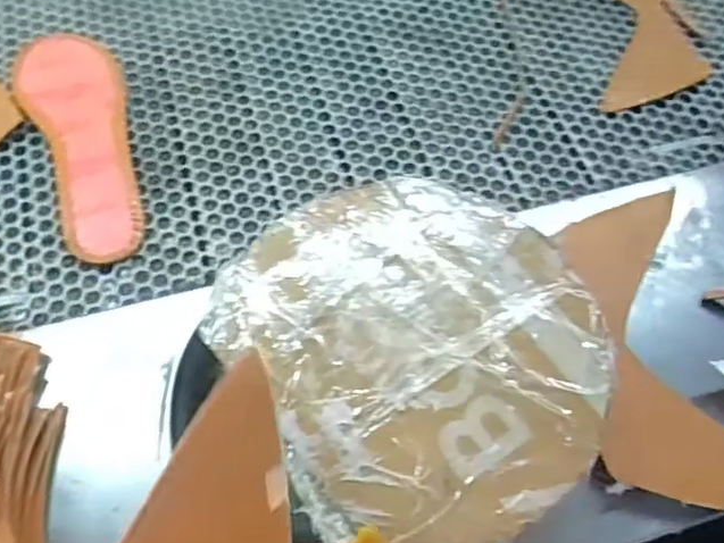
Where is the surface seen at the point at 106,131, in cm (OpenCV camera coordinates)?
(-21.4, -11.7, 58.3)

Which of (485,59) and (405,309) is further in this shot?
(485,59)

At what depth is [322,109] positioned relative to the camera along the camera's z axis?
0.624 m

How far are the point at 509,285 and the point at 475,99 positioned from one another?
0.867 feet

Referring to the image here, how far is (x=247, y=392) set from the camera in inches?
9.16

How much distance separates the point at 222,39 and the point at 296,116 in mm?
118

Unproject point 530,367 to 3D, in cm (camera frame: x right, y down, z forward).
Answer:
(9.6, 5.5, 40.5)

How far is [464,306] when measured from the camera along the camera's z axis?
0.423m

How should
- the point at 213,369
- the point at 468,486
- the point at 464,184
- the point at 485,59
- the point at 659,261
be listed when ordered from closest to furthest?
the point at 468,486 → the point at 213,369 → the point at 659,261 → the point at 464,184 → the point at 485,59

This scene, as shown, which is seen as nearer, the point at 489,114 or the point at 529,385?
the point at 529,385

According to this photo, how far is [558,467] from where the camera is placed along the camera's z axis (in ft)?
1.240

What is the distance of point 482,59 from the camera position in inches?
26.00

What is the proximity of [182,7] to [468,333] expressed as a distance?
462 mm

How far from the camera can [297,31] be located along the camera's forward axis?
669 mm

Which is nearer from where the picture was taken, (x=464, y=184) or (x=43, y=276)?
(x=43, y=276)

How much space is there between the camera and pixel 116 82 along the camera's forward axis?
612mm

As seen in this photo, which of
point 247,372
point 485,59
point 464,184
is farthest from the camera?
point 485,59

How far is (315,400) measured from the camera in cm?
39.1

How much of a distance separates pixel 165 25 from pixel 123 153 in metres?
0.170

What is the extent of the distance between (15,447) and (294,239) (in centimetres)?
20.8

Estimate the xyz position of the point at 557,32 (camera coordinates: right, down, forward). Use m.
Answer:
(0.188, -0.231, 0.683)

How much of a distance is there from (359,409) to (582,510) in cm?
16.7

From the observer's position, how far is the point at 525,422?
391 mm
